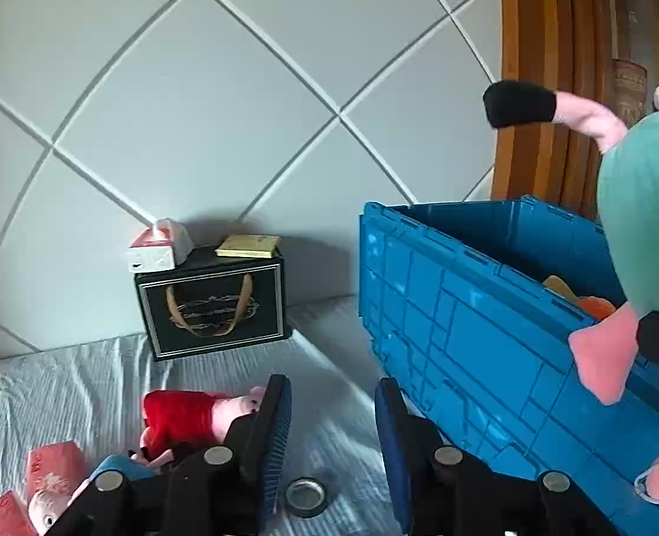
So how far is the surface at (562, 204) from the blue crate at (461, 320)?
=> Just about 83.3 centimeters.
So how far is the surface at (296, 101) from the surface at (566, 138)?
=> Just about 72.1 centimeters.
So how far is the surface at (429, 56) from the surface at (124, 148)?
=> Just about 69.4 centimeters.
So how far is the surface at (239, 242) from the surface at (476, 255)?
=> Just about 46.9 centimeters.
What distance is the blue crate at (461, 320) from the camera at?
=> 35.7 centimeters.
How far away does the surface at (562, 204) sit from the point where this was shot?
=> I'd estimate 92.1 centimeters.
